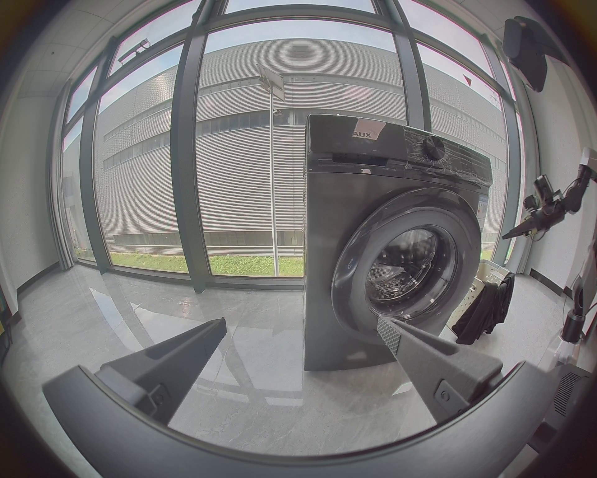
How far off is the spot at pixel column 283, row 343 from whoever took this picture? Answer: 682 mm.
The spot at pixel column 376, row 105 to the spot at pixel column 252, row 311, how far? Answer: 1479 mm.
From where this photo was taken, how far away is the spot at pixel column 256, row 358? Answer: 592 mm.
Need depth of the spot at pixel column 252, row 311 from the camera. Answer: 883 mm.
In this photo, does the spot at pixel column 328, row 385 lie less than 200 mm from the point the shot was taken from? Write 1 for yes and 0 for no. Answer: 0
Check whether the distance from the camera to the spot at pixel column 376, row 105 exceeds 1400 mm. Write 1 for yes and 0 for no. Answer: 0
